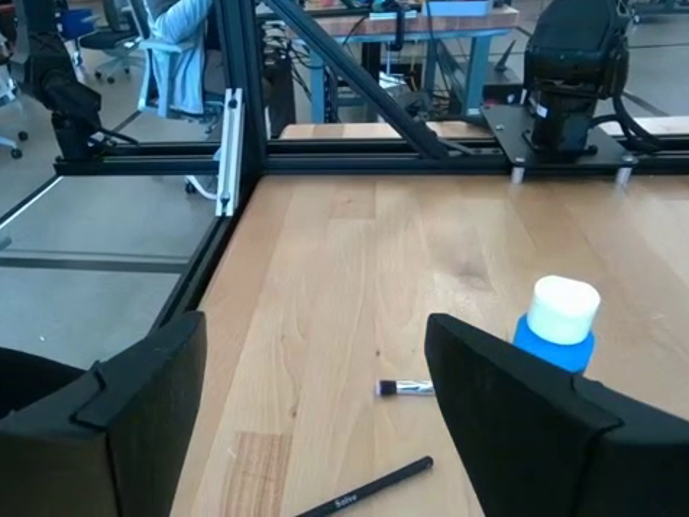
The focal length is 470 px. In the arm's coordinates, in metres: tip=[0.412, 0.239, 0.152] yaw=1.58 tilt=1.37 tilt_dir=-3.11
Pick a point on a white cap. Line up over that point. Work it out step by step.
White cap: pixel (566, 299)
Where the gripper would land: below the image
Gap right in the image ≈ 0.114 m
Gap up in the image ≈ 0.087 m
Image right, in the arm's axes = (cos(yaw), sin(yaw)) = (cos(1.58), sin(1.58)) = (-0.009, 1.000)
Image up, in the arm's axes = (-sin(yaw), cos(yaw)) = (-1.000, -0.009)
Move = gap right * image right + gap up * image up = 0.114 * (-0.009, 1.000) + 0.087 * (-1.000, -0.009) = (-0.088, 0.113) m
Goal = tip + move = (0.412, 0.239) + (-0.088, 0.113) = (0.324, 0.352) m
Length of the move = sqrt((-0.088)^2 + 0.113^2) = 0.143 m
Lined up to begin with (within 0.02 m)? 0.143 >= 0.02, so no
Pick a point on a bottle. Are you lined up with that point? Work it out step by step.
Bottle: pixel (555, 335)
Where the gripper would land: below the image
Gap right in the image ≈ 0.110 m
Gap up in the image ≈ 0.081 m
Image right, in the arm's axes = (cos(yaw), sin(yaw)) = (cos(1.58), sin(1.58)) = (-0.009, 1.000)
Image up, in the arm's axes = (-sin(yaw), cos(yaw)) = (-1.000, -0.009)
Move = gap right * image right + gap up * image up = 0.110 * (-0.009, 1.000) + 0.081 * (-1.000, -0.009) = (-0.082, 0.109) m
Goal = tip + move = (0.412, 0.239) + (-0.082, 0.109) = (0.330, 0.348) m
Length of the move = sqrt((-0.082)^2 + 0.109^2) = 0.136 m
Lined up (within 0.02 m)? 0.136 >= 0.02, so no
